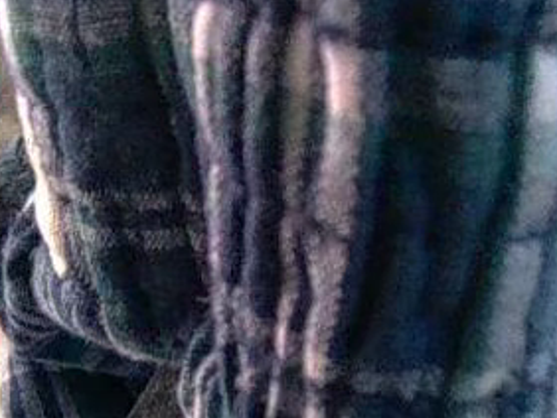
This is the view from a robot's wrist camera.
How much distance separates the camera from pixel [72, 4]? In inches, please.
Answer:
2.4
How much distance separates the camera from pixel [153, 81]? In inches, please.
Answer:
2.4
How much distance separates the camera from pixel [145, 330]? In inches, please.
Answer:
2.6
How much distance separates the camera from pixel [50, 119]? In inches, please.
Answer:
2.5
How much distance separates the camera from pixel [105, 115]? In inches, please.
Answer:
2.4
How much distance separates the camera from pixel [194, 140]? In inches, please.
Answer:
2.4
